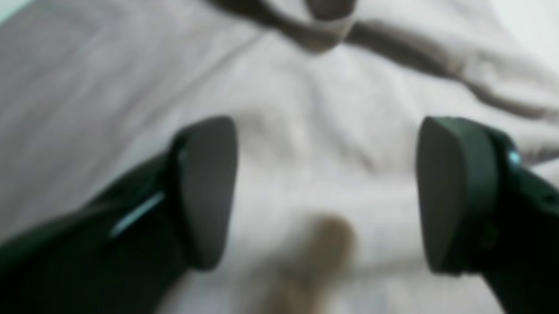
<question>Q: distance between the spot at (380, 2) and the spot at (517, 53), in cm?</question>
<answer>11.9 cm.</answer>
<question>Determine whether the spot at (260, 249) is located at a distance greater than 30 cm from the camera.</question>
<answer>No.</answer>
<question>distance from camera to the spot at (297, 308), in cm?</question>
<answer>14.5 cm.</answer>
<question>Along the viewing direction, how far away is the spot at (380, 57), in cm?</question>
<answer>18.8 cm.</answer>
<question>How far is the spot at (297, 308) from the spot at (338, 269), in cm?</question>
<answer>2.3 cm.</answer>
<question>Which one is less deep in the scene, the spot at (380, 2) or the spot at (517, 53)?</question>
<answer>The spot at (380, 2).</answer>
